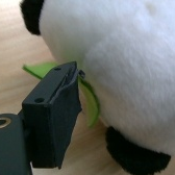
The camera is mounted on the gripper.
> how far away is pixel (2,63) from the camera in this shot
0.195 metres
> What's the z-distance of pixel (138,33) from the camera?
0.107 metres
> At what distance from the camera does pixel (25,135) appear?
0.073 metres
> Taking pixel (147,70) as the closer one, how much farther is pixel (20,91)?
0.075 metres
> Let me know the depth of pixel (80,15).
0.116 metres
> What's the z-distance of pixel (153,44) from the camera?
0.106 metres
